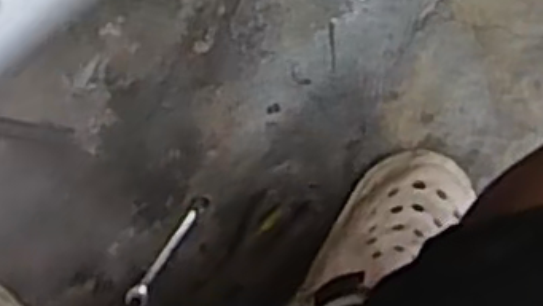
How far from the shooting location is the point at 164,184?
0.879 metres

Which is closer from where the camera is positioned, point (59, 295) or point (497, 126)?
point (59, 295)

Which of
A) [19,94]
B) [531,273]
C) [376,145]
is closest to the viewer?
[531,273]

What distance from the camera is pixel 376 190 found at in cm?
89.0

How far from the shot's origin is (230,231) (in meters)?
0.886

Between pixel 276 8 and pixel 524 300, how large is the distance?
0.452 m

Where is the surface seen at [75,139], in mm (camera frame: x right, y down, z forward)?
(-181, -12, 855)

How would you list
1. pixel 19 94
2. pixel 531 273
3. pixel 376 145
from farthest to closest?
pixel 376 145 > pixel 19 94 > pixel 531 273

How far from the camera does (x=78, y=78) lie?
33.70 inches

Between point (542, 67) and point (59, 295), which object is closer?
point (59, 295)

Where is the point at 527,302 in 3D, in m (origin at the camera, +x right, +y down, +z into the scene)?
(0.133, 0.078, 0.517)

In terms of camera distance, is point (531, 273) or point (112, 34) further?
point (112, 34)

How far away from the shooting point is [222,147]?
2.909 feet

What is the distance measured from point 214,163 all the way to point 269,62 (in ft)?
0.359

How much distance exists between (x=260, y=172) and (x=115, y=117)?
14.6 centimetres

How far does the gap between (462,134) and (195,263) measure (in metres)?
0.289

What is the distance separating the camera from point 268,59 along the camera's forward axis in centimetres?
89.7

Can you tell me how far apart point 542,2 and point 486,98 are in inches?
4.33

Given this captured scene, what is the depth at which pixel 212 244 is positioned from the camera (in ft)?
2.908

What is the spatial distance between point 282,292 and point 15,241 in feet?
0.828

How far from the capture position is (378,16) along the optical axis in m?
0.916

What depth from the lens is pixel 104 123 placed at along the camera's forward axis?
864 millimetres

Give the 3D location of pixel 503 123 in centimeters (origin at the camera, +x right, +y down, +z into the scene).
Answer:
(22.5, -2.9, 95.2)
